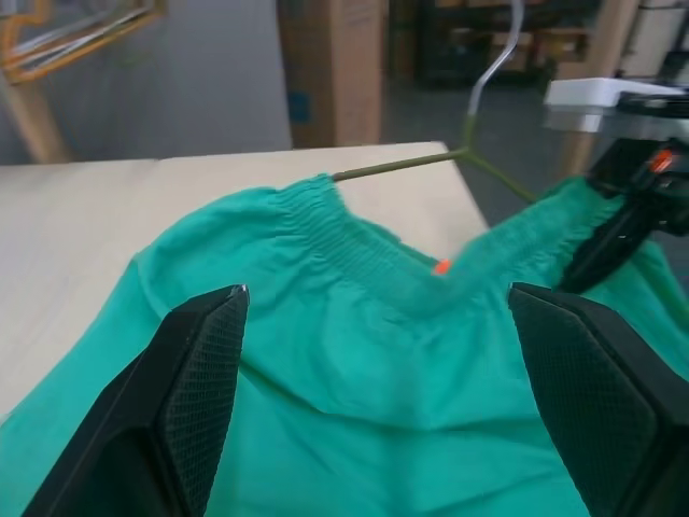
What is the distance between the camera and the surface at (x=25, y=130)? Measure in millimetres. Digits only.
617
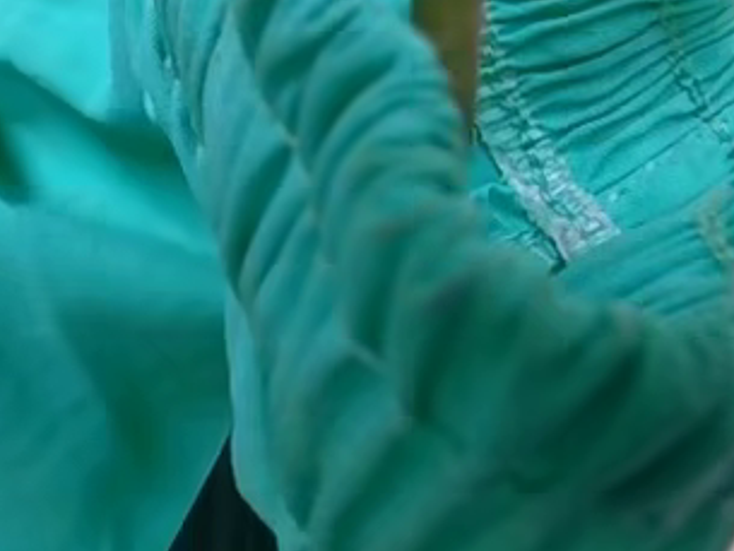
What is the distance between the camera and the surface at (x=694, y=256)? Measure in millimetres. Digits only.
83
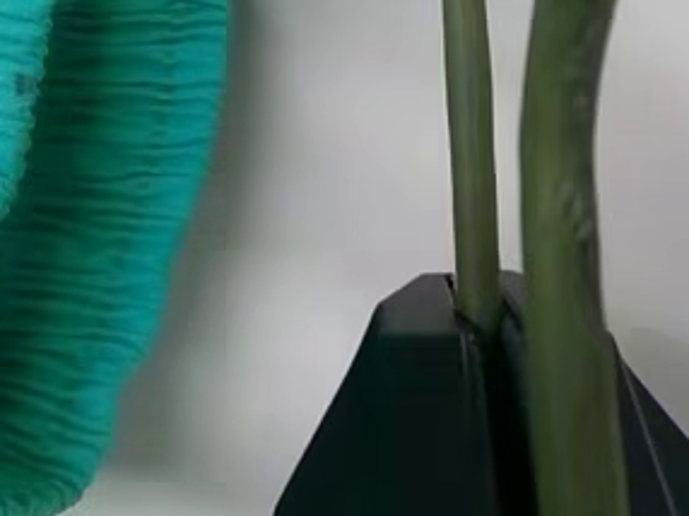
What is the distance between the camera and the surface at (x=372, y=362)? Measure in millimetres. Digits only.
75
